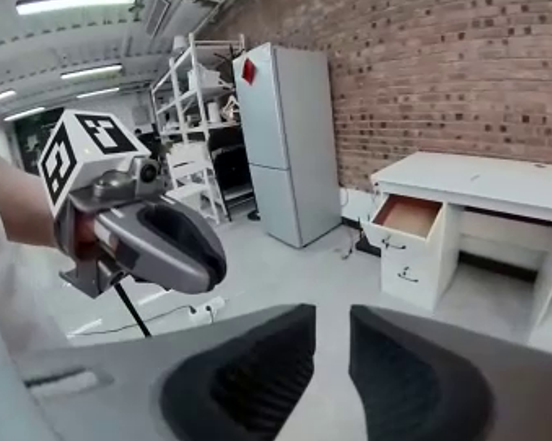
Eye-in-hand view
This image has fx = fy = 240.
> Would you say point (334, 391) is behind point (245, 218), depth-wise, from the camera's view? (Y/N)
N.
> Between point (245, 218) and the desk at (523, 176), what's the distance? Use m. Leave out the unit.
2.54
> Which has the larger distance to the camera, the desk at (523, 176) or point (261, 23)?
point (261, 23)
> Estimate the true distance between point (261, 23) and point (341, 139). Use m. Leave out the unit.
1.61
